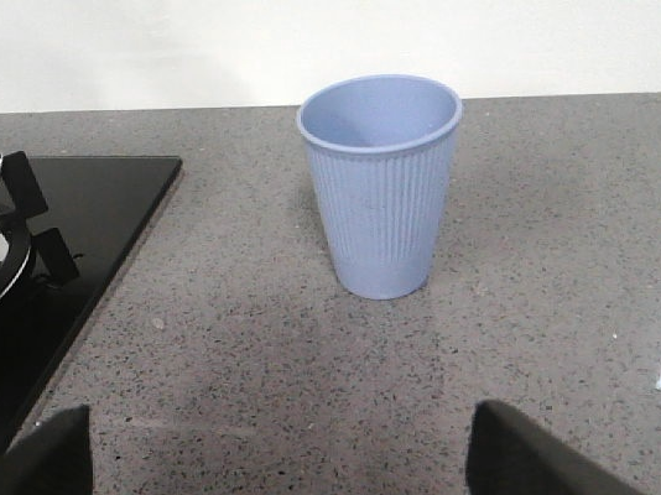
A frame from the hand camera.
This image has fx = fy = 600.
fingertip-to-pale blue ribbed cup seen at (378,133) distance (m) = 0.261
